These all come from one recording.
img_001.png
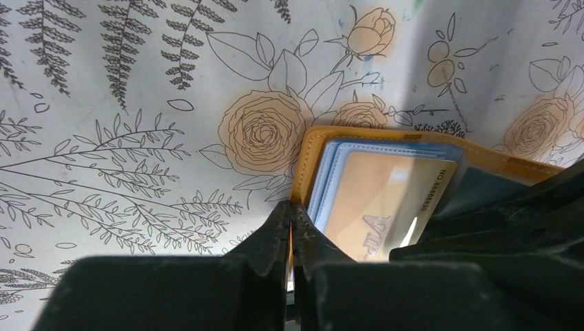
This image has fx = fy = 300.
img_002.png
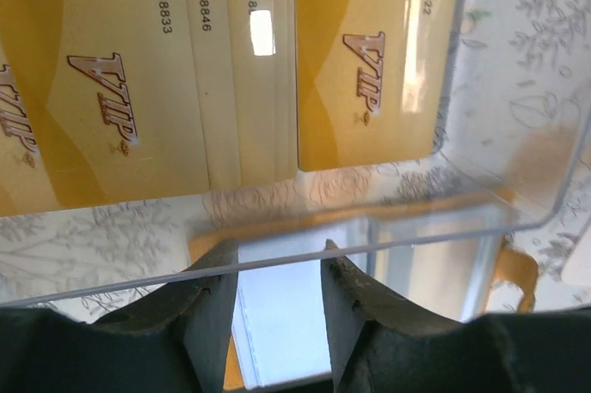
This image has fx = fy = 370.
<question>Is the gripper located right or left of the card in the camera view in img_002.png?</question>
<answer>Right</answer>
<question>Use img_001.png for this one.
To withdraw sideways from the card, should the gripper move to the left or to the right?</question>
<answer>Left</answer>
